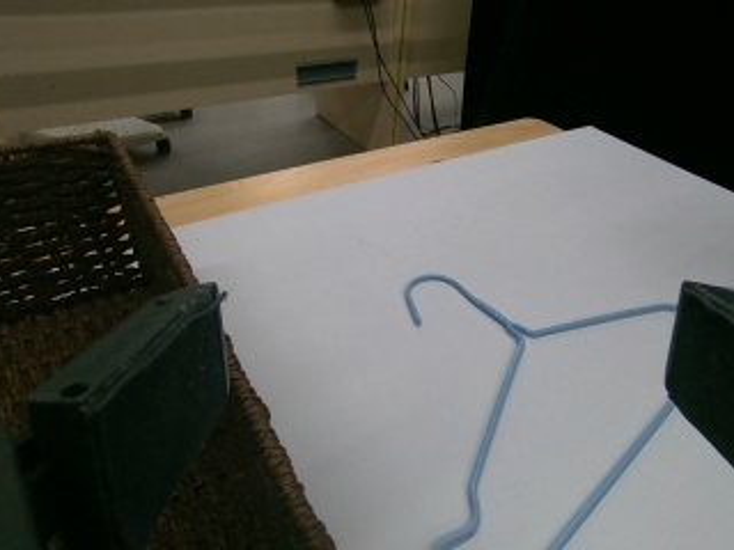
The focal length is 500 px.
Looking at pixel 547,283 and pixel 182,189, the camera sits closer to pixel 547,283.
Looking at pixel 90,101 and pixel 122,161, the camera sits closer to pixel 122,161.
Looking at pixel 629,264 and pixel 37,152, the camera sits closer to pixel 37,152.
Pixel 196,216 sits 20 in from the camera.
